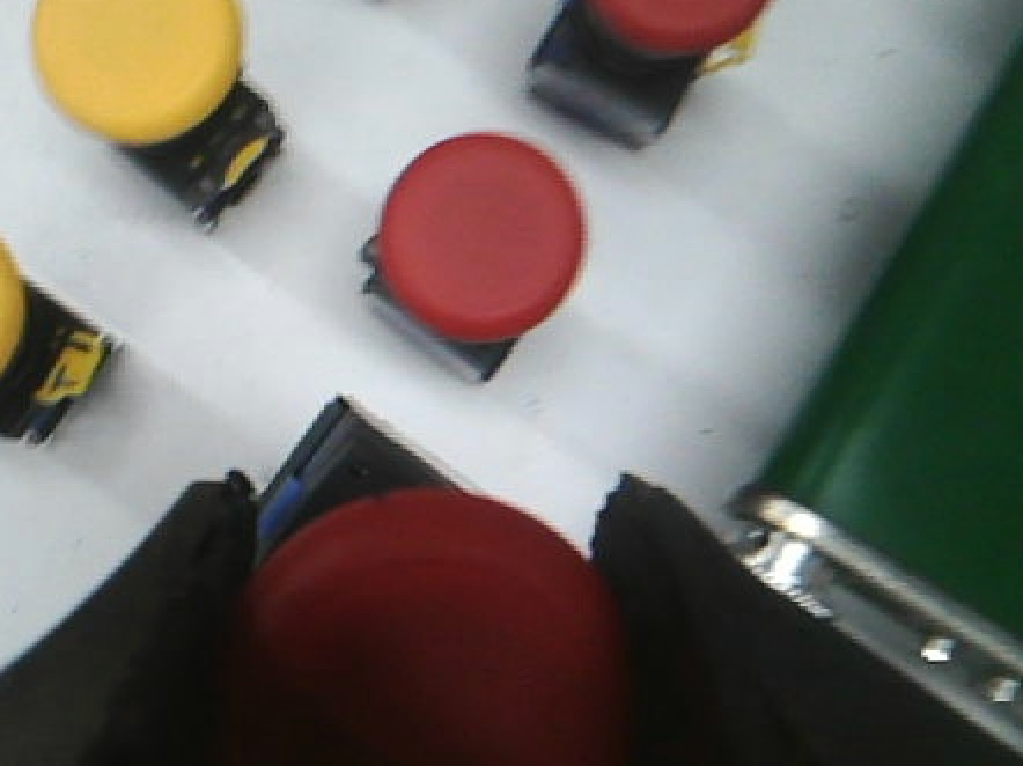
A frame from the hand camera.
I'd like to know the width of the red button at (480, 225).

3.7 cm

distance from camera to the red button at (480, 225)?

20.5 cm

